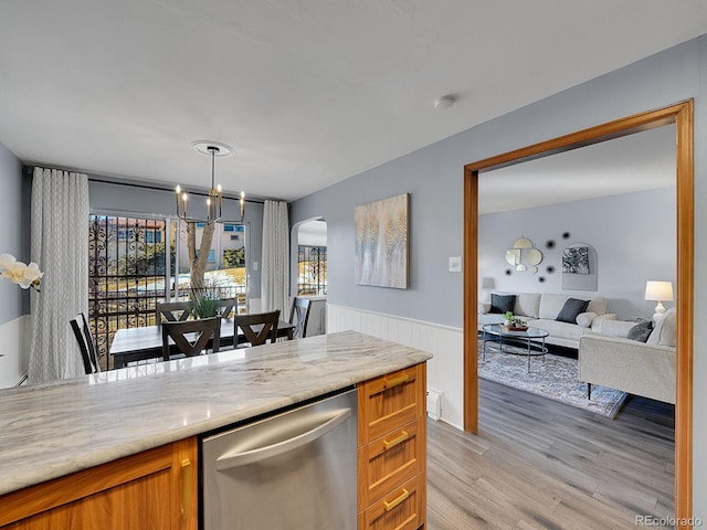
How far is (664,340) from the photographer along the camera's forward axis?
9.06 ft

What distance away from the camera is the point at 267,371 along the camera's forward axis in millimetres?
1306

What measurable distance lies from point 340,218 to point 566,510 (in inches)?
138

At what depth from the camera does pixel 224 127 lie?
2.60 metres

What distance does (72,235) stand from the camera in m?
3.65

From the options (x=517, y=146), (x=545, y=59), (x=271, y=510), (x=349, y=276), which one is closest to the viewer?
(x=271, y=510)

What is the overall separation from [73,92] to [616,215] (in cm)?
676

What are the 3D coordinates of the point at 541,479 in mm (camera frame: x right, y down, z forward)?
(1191, 1358, 2031)

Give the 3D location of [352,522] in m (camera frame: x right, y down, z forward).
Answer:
(0.00, 0.99, 1.24)

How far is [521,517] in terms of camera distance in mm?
1738

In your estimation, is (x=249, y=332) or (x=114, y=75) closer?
(x=114, y=75)

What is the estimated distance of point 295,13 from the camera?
4.73 feet

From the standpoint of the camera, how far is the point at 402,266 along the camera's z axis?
3.24 meters

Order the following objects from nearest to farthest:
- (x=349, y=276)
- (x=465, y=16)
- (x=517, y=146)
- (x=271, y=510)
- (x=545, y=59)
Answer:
(x=271, y=510) < (x=465, y=16) < (x=545, y=59) < (x=517, y=146) < (x=349, y=276)

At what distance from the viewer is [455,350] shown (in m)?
2.72

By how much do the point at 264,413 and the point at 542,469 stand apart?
209 centimetres

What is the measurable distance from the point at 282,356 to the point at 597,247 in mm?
5885

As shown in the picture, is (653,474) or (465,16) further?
(653,474)

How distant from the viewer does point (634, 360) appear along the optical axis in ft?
9.17

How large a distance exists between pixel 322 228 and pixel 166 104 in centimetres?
506

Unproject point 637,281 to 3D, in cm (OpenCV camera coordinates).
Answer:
(435, 25, 492)

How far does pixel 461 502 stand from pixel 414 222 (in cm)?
223

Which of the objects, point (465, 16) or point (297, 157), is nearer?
point (465, 16)
